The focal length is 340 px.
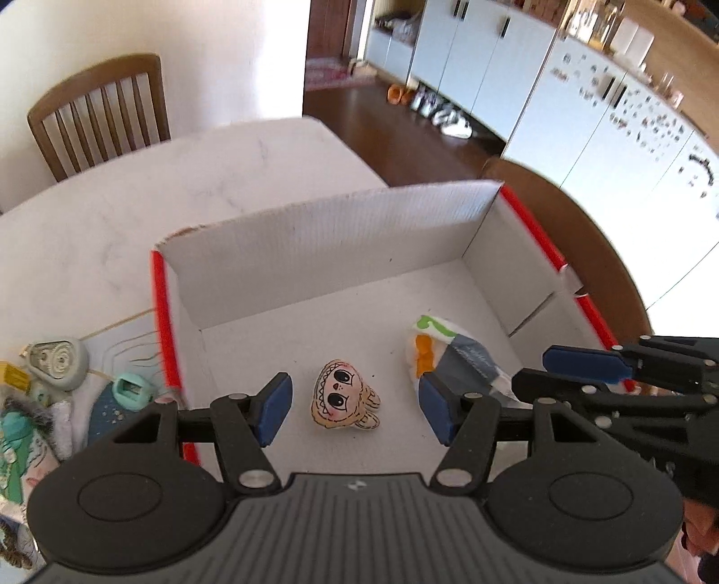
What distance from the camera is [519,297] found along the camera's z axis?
27.9 centimetres

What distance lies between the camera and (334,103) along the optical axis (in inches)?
79.03

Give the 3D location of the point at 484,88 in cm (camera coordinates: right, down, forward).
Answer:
(75.8, -125.3, 160.9)

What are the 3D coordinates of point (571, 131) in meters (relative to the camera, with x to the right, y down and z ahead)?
(1.073, -0.841, 1.272)

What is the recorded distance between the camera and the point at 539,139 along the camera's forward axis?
1.473 meters

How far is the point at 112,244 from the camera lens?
0.300 metres

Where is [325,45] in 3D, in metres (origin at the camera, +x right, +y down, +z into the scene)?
(-0.272, -2.195, 2.284)

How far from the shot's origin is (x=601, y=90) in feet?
3.317

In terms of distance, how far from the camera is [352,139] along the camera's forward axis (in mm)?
1776

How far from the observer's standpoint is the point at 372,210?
239 mm

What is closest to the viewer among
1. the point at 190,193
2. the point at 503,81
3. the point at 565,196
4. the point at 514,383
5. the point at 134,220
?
the point at 514,383

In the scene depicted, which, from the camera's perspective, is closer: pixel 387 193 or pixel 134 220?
pixel 387 193

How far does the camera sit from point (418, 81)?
2.070 meters

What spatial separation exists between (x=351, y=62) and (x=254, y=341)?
109.97 inches

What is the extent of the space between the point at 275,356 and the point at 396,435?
114mm

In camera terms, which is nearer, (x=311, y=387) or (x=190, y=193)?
(x=311, y=387)

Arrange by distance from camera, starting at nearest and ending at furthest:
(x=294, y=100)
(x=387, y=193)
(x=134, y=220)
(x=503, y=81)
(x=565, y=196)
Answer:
(x=387, y=193), (x=134, y=220), (x=565, y=196), (x=294, y=100), (x=503, y=81)

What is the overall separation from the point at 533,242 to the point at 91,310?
0.410 meters

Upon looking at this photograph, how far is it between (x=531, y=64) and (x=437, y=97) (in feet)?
2.696

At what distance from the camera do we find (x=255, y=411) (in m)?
0.094

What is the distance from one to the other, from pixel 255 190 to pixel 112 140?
2.847 feet

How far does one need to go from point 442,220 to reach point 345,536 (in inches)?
10.59

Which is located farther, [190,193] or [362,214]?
[190,193]
